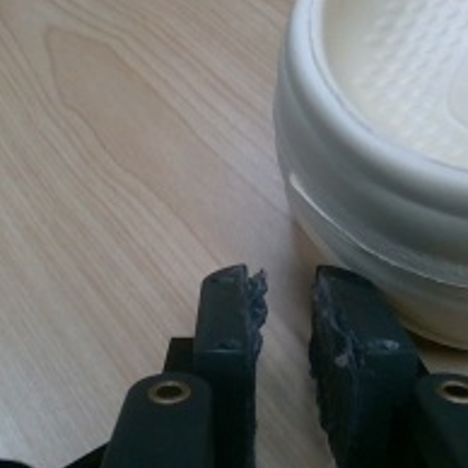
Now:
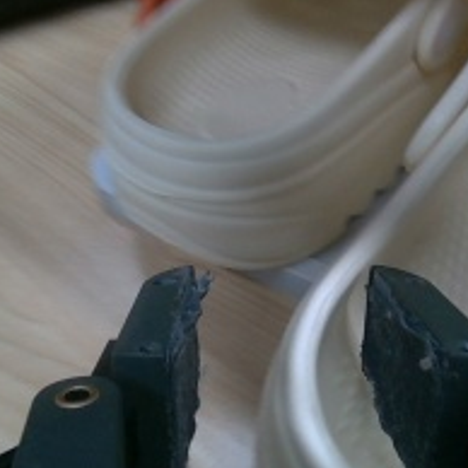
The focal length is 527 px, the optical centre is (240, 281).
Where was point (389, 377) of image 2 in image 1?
on the gripper
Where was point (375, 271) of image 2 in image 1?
on the gripper
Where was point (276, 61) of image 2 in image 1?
out of view
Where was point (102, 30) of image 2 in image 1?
out of view
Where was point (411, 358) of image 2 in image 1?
on the gripper
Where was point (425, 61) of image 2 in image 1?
out of view
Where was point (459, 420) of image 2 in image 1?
on the gripper
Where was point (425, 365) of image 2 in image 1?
on the gripper
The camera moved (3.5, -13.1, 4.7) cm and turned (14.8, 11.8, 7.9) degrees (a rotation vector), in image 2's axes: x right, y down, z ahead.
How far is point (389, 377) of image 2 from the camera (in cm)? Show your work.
In image 1: it moves with the camera, so can't triangulate
Depth ≈ 9.2 cm
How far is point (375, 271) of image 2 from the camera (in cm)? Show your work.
In image 1: it moves with the camera, so can't triangulate
Depth ≈ 10.5 cm
